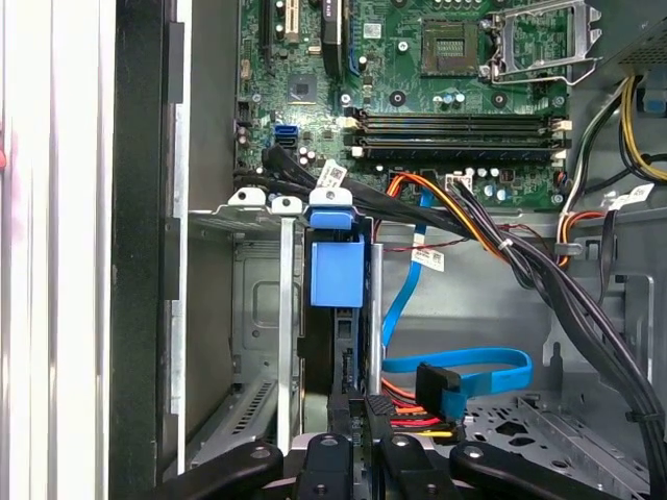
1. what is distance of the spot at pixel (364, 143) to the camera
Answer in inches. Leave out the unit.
11.7
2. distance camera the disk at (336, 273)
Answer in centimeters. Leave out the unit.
16.9
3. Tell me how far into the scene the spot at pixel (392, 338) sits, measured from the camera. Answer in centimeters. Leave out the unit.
32.6
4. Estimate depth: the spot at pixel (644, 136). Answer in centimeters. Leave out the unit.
31.3
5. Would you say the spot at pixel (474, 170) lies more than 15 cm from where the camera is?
yes
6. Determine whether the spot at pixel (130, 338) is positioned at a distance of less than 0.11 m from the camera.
no
